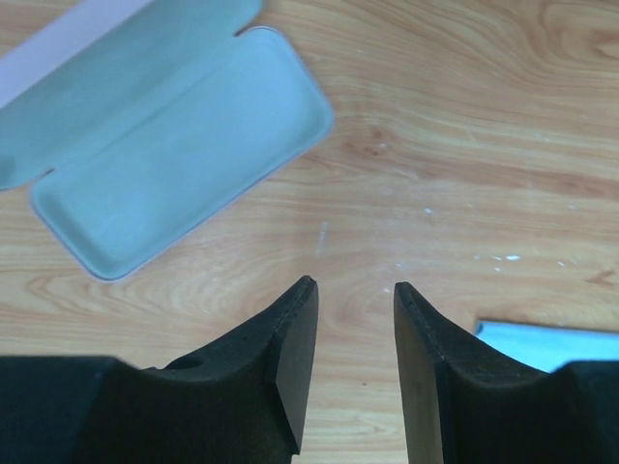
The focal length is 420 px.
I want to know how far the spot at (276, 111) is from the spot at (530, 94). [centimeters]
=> 16.3 cm
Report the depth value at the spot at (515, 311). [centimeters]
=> 27.9 cm
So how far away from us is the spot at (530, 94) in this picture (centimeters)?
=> 25.6 cm
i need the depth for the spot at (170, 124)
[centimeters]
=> 24.5 cm
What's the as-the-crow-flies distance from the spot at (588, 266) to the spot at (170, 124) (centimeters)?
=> 29.2 cm
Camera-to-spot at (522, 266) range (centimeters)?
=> 27.4 cm
